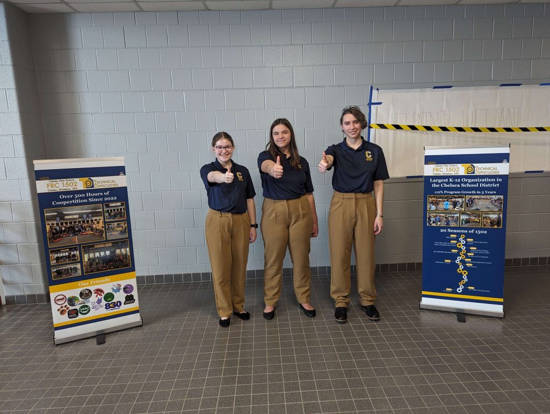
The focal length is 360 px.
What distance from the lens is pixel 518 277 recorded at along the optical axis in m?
4.20

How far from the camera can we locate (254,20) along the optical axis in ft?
13.2

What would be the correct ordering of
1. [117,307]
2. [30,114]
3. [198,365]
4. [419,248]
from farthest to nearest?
[419,248], [30,114], [117,307], [198,365]

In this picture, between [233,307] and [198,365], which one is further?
[233,307]

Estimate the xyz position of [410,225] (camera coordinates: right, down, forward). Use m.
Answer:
(1.69, 0.23, 4.50)

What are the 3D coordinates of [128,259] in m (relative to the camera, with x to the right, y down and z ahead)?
(-1.31, 0.47, 3.24)

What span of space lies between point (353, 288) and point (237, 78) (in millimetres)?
2700

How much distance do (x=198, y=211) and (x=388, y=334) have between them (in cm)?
248

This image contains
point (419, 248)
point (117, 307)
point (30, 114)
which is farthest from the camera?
point (419, 248)

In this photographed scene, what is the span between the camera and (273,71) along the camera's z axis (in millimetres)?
4129

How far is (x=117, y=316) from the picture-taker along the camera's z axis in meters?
3.21

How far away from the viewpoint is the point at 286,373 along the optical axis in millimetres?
2539

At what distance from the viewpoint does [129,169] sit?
419 centimetres

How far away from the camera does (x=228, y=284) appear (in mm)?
3273

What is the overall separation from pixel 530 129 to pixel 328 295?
10.2 ft

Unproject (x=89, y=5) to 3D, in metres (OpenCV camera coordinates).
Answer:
(-1.90, -2.08, 3.72)

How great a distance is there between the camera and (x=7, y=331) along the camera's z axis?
3.33 metres

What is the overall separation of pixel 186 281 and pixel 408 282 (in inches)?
104

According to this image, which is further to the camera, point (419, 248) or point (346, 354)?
point (419, 248)

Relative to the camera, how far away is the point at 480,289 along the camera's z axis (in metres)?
3.25

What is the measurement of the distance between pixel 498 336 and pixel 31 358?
374 centimetres

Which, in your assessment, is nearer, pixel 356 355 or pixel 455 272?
pixel 356 355

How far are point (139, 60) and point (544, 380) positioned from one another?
4.59 m
